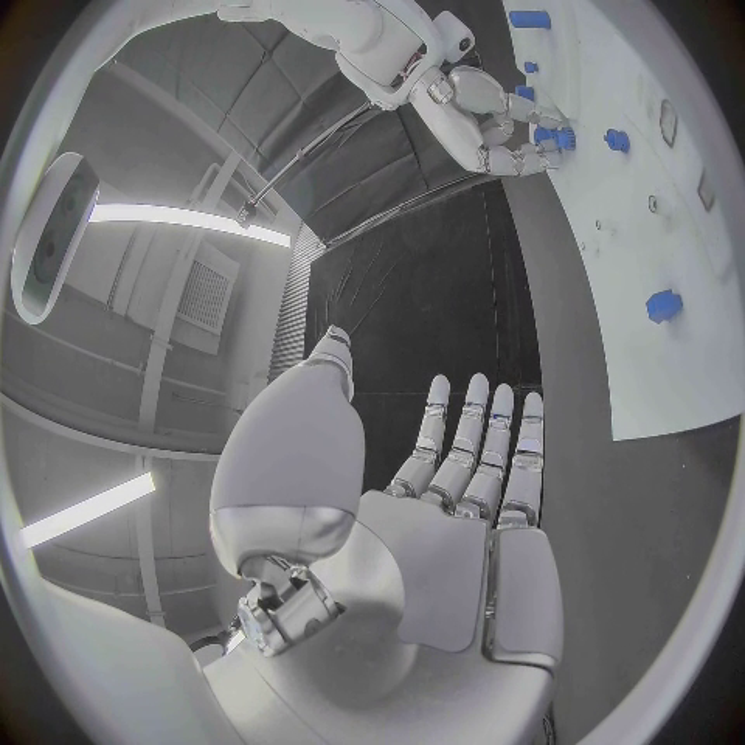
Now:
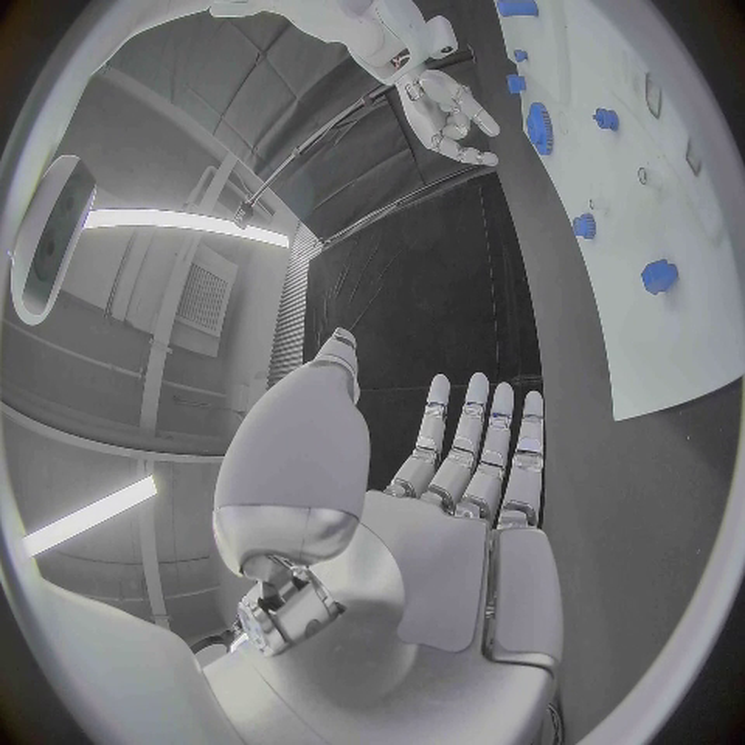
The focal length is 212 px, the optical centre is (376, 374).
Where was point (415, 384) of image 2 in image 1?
[416, 387]
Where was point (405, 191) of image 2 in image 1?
[409, 195]
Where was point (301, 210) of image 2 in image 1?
[304, 211]
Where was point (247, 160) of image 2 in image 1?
[251, 159]
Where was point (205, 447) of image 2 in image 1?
[203, 445]
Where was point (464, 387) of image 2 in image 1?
[465, 389]
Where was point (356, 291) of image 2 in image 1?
[357, 293]
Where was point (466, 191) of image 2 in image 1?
[469, 198]
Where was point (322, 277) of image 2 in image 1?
[323, 278]
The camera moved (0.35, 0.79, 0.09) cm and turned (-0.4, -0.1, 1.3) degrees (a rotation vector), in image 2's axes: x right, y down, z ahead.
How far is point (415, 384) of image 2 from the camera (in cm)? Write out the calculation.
In image 1: (416, 387)
Lens distortion: small
With the camera's turn undone = (416, 387) rotated by (0.4, 0.1, -1.3) degrees = (417, 385)
Disparity in x = 417 - 415 = 2 px, too small to triangulate
Estimated depth ≈ 87.7 cm
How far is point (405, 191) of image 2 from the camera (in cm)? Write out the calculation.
In image 1: (409, 195)
Lens distortion: too large to triangulate
Estimated depth ≈ 107.1 cm
